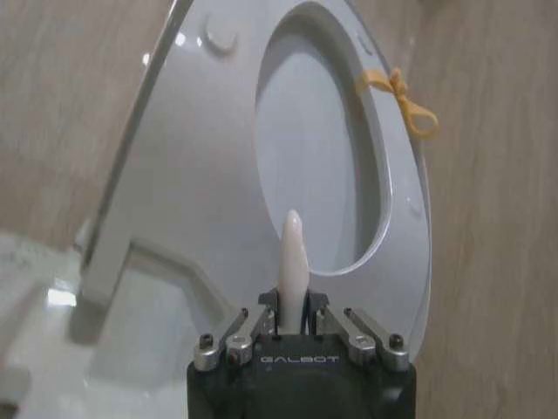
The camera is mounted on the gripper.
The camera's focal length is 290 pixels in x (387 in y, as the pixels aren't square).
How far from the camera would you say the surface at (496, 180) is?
59.7 cm or so.
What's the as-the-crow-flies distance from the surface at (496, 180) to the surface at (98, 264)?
Around 71.1 cm.
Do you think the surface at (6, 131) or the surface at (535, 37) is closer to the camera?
Pretty sure it's the surface at (6, 131).
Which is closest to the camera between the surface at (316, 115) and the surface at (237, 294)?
Going with the surface at (237, 294).
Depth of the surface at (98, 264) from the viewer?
I'd estimate 21.1 cm.
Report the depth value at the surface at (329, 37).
41.5 cm or so.
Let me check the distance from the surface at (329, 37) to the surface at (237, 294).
31.6 cm or so.
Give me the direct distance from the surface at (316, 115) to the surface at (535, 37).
It comes to 59.7 cm.
